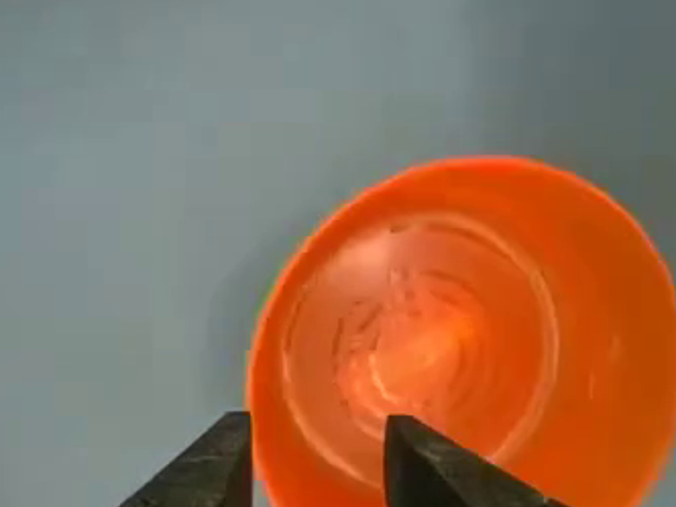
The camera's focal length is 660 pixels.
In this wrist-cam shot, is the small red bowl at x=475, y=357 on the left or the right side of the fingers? right
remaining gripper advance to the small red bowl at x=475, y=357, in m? 0.080 meters
